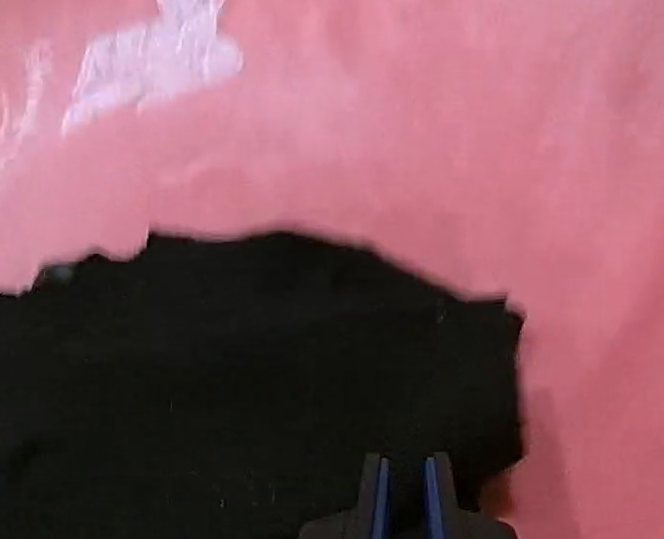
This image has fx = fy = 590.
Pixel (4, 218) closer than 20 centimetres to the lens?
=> No.
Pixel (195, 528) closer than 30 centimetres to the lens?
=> Yes.
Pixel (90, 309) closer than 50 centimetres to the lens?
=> Yes.
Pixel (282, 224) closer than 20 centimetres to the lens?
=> No.
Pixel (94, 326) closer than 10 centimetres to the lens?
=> No.
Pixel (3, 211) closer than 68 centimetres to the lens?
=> Yes.
